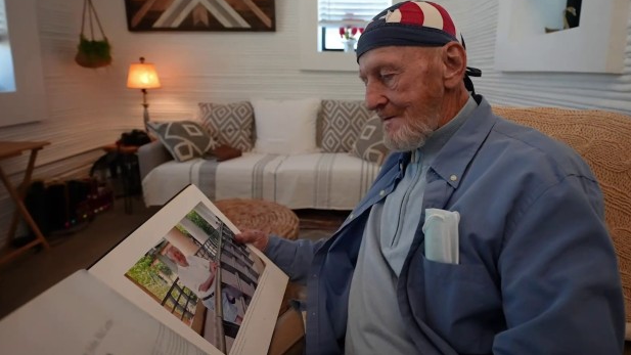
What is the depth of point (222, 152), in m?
2.547
